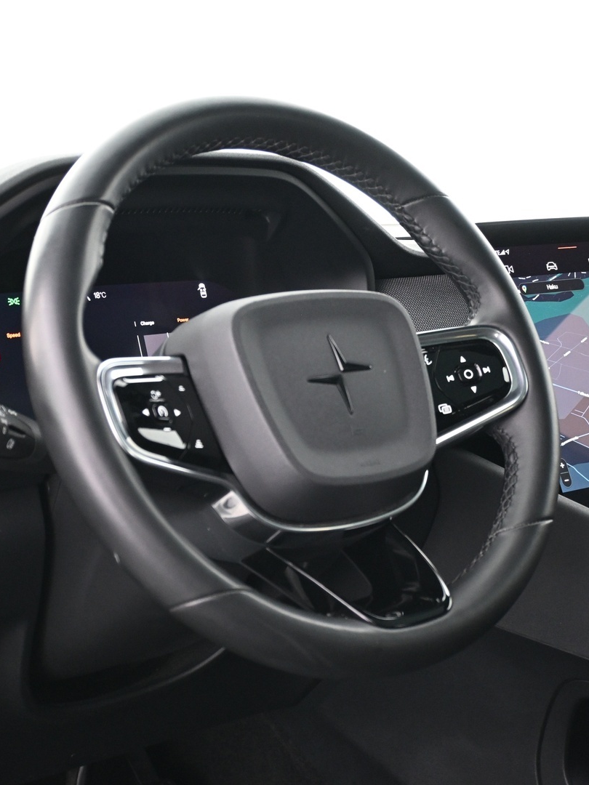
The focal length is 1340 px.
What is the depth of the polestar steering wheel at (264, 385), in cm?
81.4
